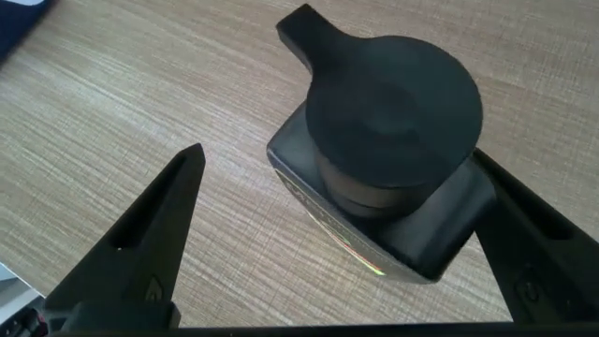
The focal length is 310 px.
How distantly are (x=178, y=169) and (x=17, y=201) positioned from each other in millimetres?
219

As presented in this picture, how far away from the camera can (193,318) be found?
192 mm

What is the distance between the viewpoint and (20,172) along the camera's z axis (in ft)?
0.79

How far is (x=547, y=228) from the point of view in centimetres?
7.9

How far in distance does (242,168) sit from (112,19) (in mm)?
201

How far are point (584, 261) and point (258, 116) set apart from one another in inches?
7.84

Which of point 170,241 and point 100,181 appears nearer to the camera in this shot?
point 170,241

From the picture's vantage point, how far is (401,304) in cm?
18.2

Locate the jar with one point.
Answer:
(387,178)

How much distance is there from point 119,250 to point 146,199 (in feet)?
0.06

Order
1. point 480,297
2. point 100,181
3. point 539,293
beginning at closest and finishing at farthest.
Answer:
1. point 539,293
2. point 480,297
3. point 100,181

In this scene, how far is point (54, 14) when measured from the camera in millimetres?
288

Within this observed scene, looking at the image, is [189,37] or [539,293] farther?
[189,37]

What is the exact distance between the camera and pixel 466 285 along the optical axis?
18.1 centimetres

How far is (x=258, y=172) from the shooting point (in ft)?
0.72

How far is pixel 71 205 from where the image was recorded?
22.6 cm

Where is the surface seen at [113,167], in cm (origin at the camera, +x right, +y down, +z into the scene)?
(-14.2, 0.0, 23.2)

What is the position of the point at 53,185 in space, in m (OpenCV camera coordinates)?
(-0.189, 0.015, 0.232)
